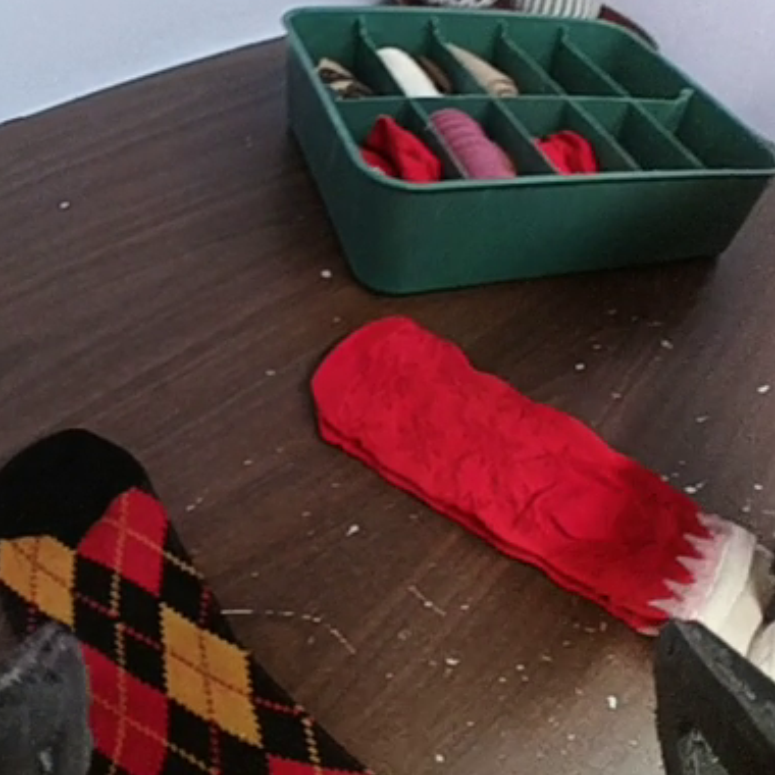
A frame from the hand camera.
For someone standing behind the camera and looking the same way, is the argyle sock located at <86, 553> to their left or right? Answer: left
Using column numbers that increase to the right, is the column of the red sock located at <502, 461> the smaller number compared with the argyle sock located at <86, 553>? Answer: no
